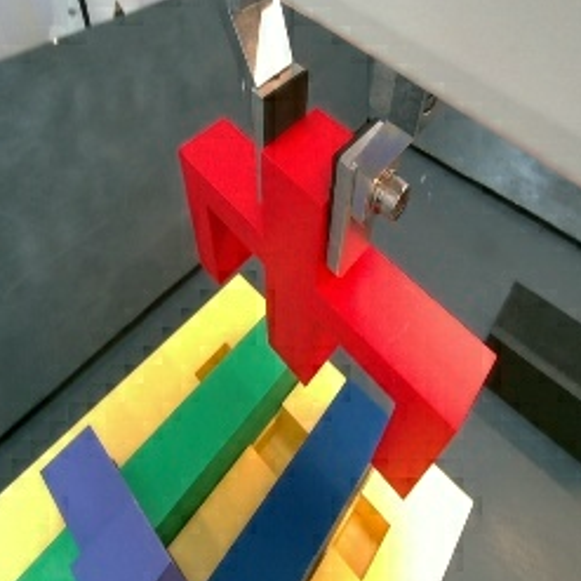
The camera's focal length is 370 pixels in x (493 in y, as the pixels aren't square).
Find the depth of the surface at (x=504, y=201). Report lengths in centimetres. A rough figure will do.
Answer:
50 cm
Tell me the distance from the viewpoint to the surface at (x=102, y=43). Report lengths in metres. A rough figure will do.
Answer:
0.36 m
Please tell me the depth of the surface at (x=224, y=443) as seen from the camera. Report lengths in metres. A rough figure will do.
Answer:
0.23 m
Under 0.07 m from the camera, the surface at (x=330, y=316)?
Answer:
no
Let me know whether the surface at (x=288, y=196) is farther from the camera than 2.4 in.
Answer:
yes
